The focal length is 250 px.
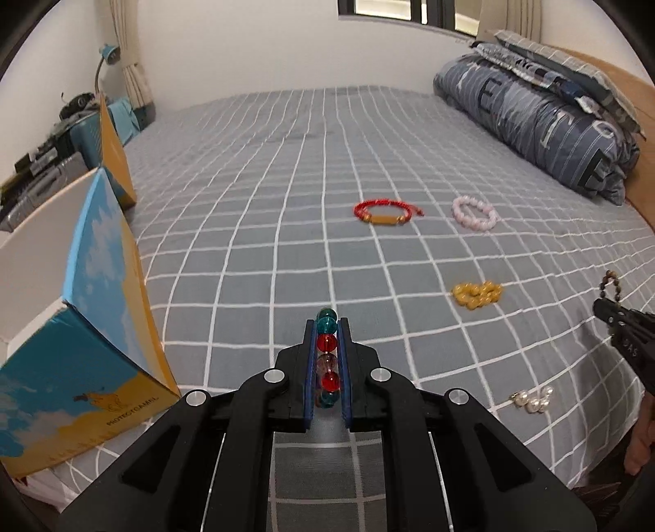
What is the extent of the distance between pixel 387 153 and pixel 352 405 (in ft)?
1.65

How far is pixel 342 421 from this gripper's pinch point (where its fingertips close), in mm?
59

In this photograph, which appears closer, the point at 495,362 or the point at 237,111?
the point at 495,362

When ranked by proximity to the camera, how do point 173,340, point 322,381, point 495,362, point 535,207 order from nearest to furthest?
point 322,381 → point 495,362 → point 173,340 → point 535,207

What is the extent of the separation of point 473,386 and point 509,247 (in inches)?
7.45

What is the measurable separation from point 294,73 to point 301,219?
1.02m

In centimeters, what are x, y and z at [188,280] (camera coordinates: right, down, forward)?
(-13.2, 1.1, 21.6)

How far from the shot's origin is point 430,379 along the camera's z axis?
0.15 meters

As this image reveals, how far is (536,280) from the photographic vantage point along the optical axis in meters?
0.21

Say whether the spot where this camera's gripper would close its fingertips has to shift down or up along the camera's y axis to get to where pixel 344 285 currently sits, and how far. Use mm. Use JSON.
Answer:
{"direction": "up", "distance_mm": 21}

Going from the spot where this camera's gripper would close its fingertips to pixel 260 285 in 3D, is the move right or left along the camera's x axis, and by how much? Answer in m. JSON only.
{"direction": "left", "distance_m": 0.057}

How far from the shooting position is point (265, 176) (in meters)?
0.39

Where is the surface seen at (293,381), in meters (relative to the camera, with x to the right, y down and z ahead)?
(-0.010, 0.036, 0.075)

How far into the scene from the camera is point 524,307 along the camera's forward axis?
0.18 metres

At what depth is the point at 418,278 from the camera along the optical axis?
214 mm

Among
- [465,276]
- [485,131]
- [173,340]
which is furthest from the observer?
[485,131]

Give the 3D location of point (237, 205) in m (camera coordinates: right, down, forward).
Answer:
(-0.119, -0.085, 0.314)

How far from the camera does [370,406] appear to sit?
0.07m

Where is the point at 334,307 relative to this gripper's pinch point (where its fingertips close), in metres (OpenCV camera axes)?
(0.007, -0.005, 0.066)

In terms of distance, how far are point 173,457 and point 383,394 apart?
61 millimetres

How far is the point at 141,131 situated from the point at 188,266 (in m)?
1.21

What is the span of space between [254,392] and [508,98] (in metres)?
0.95

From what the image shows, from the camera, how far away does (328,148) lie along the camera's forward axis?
1.606 feet

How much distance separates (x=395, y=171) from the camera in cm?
39.0

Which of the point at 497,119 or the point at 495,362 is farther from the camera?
the point at 497,119

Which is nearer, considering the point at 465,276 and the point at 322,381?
the point at 322,381

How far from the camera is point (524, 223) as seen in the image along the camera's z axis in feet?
0.91
